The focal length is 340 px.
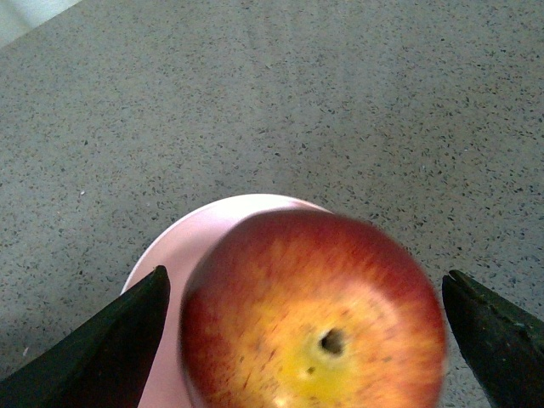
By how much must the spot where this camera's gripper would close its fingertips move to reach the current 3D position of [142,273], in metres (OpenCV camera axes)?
(-0.066, 0.007, 0.047)

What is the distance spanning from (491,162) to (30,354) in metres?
0.285

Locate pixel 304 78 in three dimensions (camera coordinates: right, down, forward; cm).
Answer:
(2.5, -9.7, 25.2)

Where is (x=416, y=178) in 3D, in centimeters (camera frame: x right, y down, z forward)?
(8.7, -1.8, 20.2)

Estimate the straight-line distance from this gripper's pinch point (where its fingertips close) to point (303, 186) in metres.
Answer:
0.114

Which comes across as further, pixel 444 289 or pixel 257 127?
pixel 257 127

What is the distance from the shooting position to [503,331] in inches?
2.95

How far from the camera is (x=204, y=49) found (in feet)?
0.927

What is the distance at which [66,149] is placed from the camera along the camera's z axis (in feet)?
0.825

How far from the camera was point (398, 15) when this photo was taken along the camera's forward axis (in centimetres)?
27.2

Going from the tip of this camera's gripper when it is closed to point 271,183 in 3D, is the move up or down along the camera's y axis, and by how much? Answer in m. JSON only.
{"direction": "up", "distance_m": 0.038}

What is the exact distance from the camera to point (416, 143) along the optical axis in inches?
8.41

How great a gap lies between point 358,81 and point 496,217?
0.129m

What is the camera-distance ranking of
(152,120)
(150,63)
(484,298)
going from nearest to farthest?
(484,298) → (152,120) → (150,63)

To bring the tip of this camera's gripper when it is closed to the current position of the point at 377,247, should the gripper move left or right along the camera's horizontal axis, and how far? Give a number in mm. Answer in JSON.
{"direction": "right", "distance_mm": 17}

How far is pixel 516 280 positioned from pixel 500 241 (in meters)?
0.021

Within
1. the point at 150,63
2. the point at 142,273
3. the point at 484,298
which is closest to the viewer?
the point at 484,298

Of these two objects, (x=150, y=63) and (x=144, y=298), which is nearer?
(x=144, y=298)

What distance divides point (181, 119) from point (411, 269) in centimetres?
20.9

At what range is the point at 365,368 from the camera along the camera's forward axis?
7.2 cm

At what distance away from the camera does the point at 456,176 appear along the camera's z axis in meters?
0.200

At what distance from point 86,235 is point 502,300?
0.718 ft

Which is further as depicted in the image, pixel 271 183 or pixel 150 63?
pixel 150 63

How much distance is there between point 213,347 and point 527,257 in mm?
175

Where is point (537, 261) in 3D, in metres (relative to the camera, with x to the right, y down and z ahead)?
(0.137, 0.027, 0.172)

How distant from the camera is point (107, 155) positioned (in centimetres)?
24.3

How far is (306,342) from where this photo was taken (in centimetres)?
7.3
